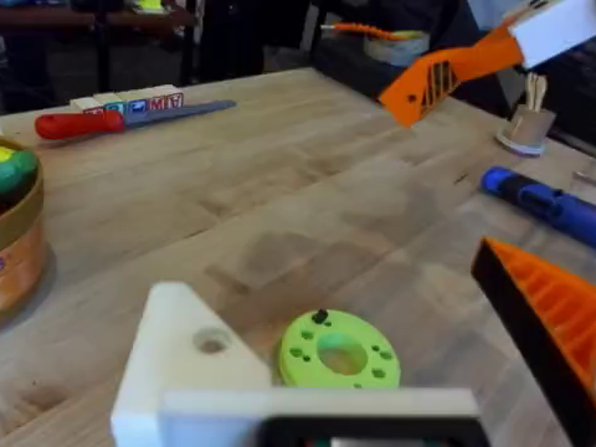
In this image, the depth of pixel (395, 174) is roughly 637 mm.
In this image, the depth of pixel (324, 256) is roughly 457 mm.
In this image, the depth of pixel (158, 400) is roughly 92 mm.
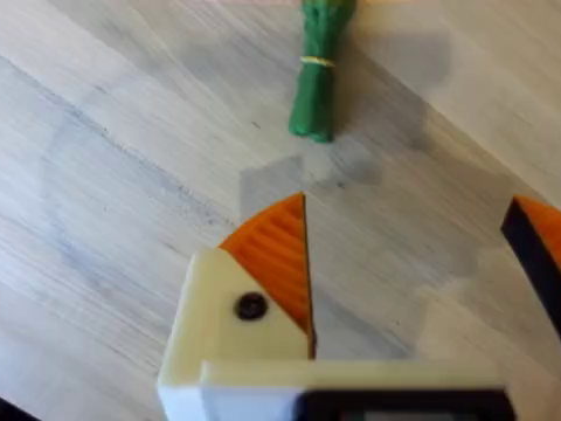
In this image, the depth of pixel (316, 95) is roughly 246 mm.
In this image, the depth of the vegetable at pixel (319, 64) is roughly 243 mm.
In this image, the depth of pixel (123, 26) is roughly 267 mm.
